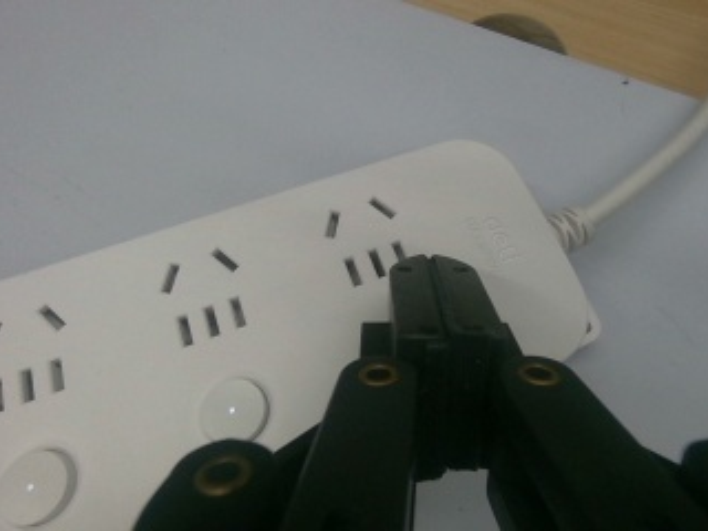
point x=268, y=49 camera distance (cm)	20
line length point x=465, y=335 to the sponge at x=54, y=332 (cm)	Not found
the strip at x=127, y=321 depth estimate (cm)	12
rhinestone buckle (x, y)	Not in the image
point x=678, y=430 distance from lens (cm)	14
